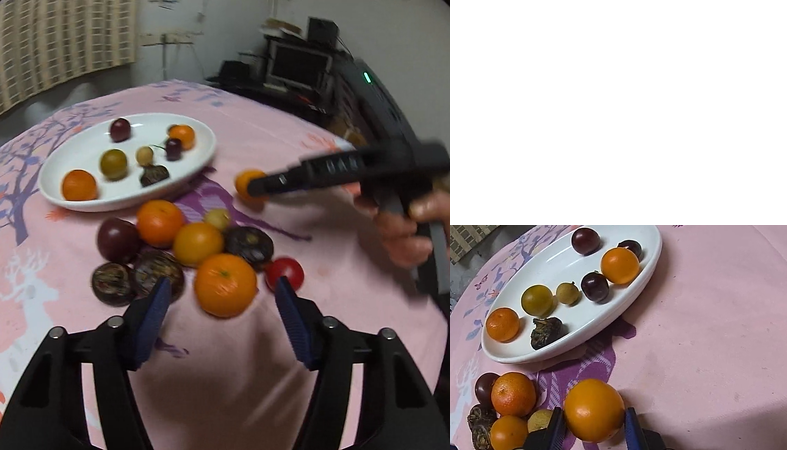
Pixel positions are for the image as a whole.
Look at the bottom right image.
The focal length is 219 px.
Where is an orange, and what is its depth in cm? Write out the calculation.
Position in the image: (593, 410)
Edge pixels: (570, 388), (616, 434)
Apparent size = sqrt((616 - 570)^2 + (434 - 388)^2) = 65 px
Actual size ≈ 3.6 cm
Distance = focal length * actual size / apparent size = 219 * 3.6 / 65 = 12.1 cm
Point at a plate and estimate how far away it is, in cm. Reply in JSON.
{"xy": [650, 266], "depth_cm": 16.3}
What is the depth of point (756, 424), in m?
0.093
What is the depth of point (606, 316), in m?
0.160
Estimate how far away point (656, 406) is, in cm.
13.5
